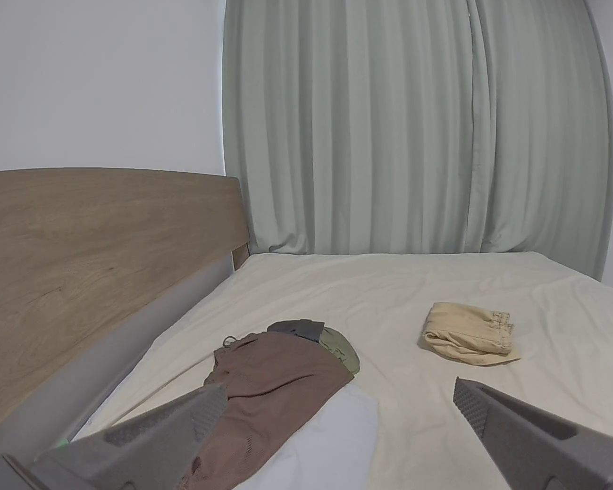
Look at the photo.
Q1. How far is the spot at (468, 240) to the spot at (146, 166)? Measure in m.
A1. 1.72m or so.

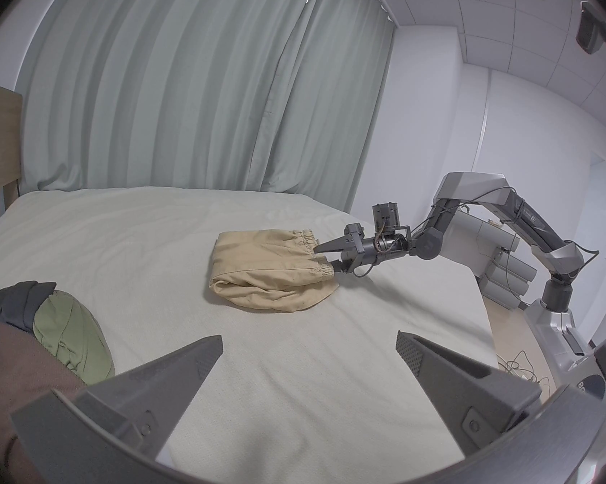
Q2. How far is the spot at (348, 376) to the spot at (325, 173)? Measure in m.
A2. 1.82m or so.

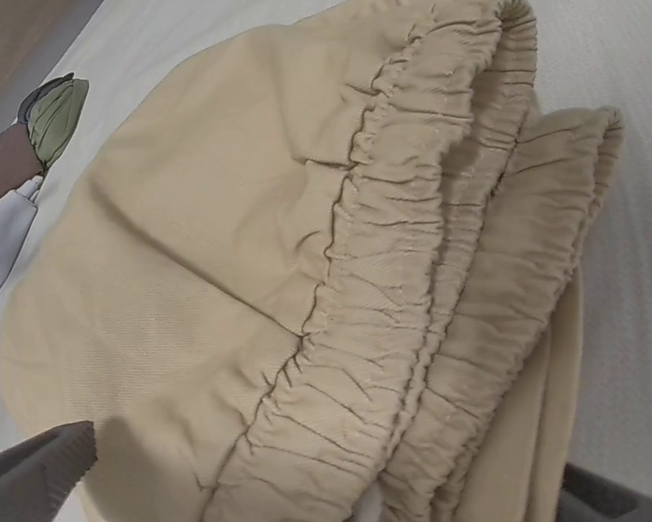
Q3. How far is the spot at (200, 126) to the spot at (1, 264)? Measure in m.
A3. 0.36m or so.

